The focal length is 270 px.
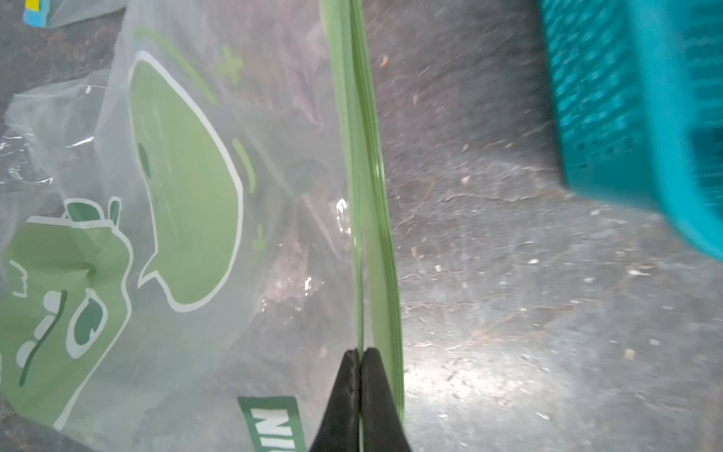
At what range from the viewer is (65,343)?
214mm

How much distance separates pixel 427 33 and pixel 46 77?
32.2cm

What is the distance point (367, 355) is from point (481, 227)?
0.494 feet

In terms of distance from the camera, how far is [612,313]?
0.656 feet

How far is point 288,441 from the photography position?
0.21 m

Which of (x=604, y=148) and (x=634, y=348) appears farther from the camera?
(x=634, y=348)

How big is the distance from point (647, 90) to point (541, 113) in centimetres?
10.9

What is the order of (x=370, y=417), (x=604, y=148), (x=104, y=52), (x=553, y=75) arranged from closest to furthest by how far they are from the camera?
1. (x=370, y=417)
2. (x=604, y=148)
3. (x=553, y=75)
4. (x=104, y=52)

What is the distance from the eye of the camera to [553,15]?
185mm

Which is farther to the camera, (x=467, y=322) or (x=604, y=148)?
(x=467, y=322)

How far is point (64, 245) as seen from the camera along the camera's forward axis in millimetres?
214

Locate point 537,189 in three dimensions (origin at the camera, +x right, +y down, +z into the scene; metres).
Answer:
(0.133, -0.026, 0.205)

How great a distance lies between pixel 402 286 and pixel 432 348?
4.8cm

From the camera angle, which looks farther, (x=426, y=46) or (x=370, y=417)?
(x=426, y=46)

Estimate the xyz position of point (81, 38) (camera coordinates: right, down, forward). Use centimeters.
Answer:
(-23.8, -14.9, 22.2)

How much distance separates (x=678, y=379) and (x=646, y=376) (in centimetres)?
2.2

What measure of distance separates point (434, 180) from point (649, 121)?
11.8cm

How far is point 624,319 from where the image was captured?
0.20 metres

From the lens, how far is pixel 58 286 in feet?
0.70

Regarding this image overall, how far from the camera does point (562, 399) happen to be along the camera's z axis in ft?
0.66

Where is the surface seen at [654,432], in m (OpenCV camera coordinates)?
(0.205, 0.136, 0.197)

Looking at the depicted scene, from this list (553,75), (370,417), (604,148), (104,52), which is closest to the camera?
(370,417)

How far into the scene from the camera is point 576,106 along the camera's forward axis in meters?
0.17
